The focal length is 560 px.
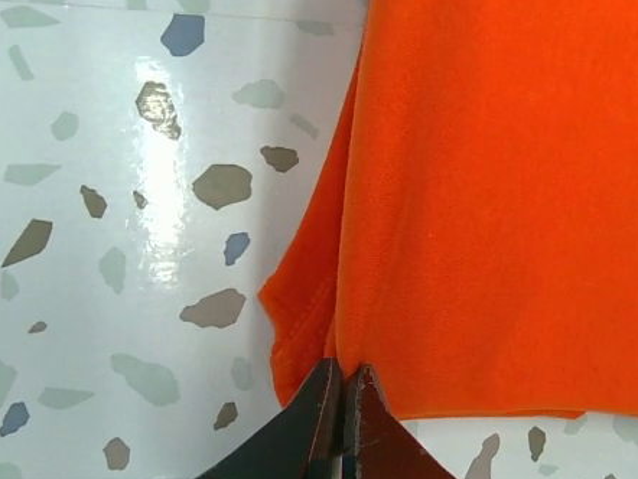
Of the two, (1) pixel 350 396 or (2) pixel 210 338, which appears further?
(2) pixel 210 338

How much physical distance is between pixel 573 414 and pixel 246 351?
4.93 inches

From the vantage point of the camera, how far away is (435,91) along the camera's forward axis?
15.8 centimetres

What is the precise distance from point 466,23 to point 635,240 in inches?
3.44

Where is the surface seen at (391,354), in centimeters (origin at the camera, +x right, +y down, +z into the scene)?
(2.1, 3.3, 16.1)

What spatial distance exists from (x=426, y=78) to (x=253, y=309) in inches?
3.59

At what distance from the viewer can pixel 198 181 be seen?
18.8 centimetres

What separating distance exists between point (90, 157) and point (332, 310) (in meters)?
0.089

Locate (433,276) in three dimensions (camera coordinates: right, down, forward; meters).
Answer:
(0.033, 0.011, 0.160)

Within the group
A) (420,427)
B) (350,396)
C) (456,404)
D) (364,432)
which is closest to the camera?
(364,432)

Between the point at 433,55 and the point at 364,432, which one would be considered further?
the point at 433,55

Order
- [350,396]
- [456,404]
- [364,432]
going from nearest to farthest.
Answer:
[364,432] → [350,396] → [456,404]

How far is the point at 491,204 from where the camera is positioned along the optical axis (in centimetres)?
16.5

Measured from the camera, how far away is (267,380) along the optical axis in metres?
0.189

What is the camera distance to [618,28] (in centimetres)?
17.1

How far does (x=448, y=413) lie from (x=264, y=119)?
11.4 cm

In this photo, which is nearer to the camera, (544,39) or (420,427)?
(544,39)

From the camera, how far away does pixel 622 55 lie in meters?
0.172

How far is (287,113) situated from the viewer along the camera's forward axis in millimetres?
194

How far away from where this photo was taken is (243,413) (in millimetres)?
187

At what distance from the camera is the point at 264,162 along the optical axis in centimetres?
19.2

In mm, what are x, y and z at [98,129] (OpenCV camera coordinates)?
(-68, -34, 184)

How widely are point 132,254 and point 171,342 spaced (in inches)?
1.20
